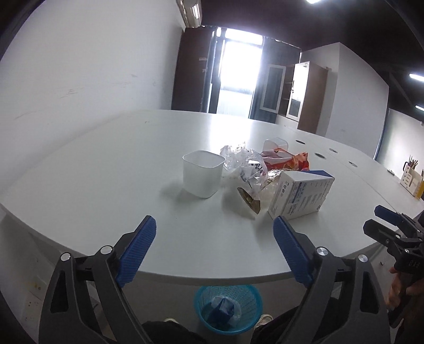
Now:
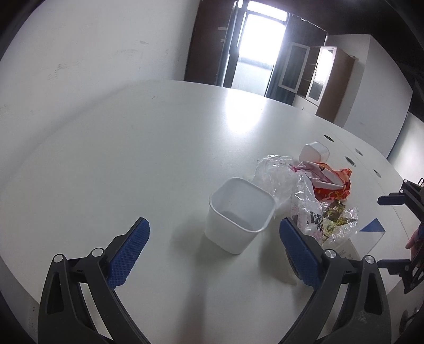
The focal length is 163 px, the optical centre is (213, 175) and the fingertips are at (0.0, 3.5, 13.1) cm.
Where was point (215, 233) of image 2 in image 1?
[189, 182]
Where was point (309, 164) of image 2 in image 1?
[267, 151]
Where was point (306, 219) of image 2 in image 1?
[251, 170]
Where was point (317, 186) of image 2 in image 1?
[271, 163]
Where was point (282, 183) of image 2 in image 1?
[239, 160]
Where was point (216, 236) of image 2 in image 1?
[190, 185]
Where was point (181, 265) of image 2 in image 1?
[165, 203]
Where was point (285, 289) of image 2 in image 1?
[244, 221]
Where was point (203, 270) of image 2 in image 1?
[180, 205]
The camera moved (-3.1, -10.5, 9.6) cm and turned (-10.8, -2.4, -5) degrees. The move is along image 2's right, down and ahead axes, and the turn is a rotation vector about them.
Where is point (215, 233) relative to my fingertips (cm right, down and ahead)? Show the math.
In image 1: (189, 182)
Lens distortion: small
Without the rotation = (189, 182) rotated by (10.8, 2.4, 5) degrees = (197, 149)
Parallax in y = 149 − 233 = -84 px
Pixels from centre = 149 − 175 = -26 px
Depth = (focal length × move down − pixels from centre × move ahead) / parallax = (163 × (-10.5) − (-26) × 9.6) / (-84) = (-1711.5 − (-249.6)) / (-84) = -1461.9 / (-84) = 17.4 cm
Right of the camera ≈ 0.2 cm
Down from the camera ≈ 6.5 cm
Offset = (right, down, depth) − fingertips = (0.2, 6.5, 17.4) − (0.0, 3.5, 13.1) = (0.2, 3.0, 4.3) cm
Between the fingers? no
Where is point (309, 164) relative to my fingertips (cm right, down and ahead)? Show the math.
In image 1: (267, 151)
Lens distortion: large, but it mostly cancels out here
Without the rotation = (267, 151) rotated by (10.8, 2.4, 5) degrees = (281, 123)
Parallax in y = 123 − 164 = -41 px
Pixels from centre = 123 − 175 = -52 px
Depth = (focal length × move down − pixels from centre × move ahead) / parallax = (163 × (-10.5) − (-52) × 9.6) / (-41) = (-1711.5 − (-499.2)) / (-41) = -1212.3 / (-41) = 29.6 cm
Right of the camera ≈ 19.9 cm
Down from the camera ≈ -2.3 cm
Offset = (right, down, depth) − fingertips = (19.9, -2.3, 29.6) − (0.0, 3.5, 13.1) = (19.9, -5.8, 16.5) cm
Between the fingers? no
